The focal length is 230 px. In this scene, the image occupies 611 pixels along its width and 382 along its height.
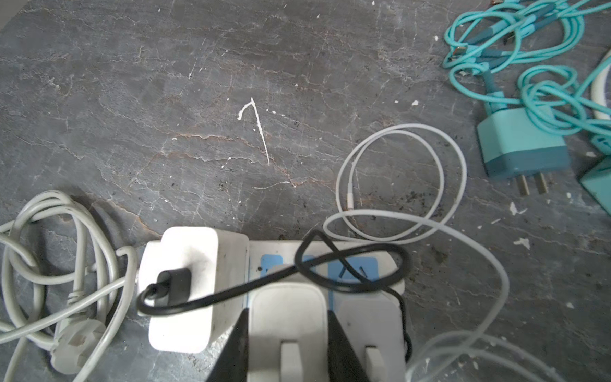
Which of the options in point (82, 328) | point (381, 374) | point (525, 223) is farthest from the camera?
point (525, 223)

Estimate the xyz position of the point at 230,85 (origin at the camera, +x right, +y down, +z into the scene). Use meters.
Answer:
(-0.078, -0.102, 0.231)

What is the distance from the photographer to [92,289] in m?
0.19

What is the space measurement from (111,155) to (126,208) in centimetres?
5.7

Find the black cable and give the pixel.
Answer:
[172, 280]

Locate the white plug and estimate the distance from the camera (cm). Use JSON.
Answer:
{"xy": [285, 300], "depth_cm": 8.2}

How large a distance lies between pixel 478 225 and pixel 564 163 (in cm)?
6.5

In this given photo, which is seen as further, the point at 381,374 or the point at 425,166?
the point at 425,166

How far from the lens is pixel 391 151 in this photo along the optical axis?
0.21 meters

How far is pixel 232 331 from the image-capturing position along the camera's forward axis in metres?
0.08

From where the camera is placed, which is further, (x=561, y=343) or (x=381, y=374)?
(x=561, y=343)

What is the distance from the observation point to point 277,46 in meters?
0.24

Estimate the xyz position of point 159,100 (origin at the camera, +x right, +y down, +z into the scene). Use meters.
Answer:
(-0.154, -0.090, 0.232)

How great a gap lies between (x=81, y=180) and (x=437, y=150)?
341mm

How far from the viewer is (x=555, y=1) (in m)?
0.21

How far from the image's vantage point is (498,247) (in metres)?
0.19

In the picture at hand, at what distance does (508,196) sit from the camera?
197 millimetres

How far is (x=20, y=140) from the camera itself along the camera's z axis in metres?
0.23

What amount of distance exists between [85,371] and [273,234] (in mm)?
164
